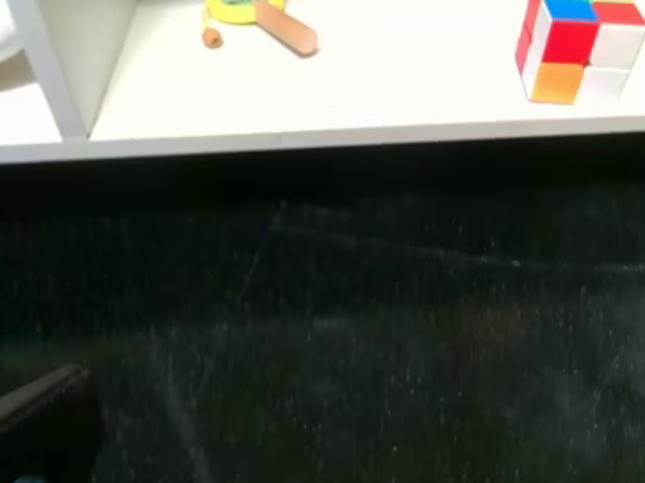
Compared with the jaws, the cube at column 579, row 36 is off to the right.
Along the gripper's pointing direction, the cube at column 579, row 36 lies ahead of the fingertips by 22.8 cm.
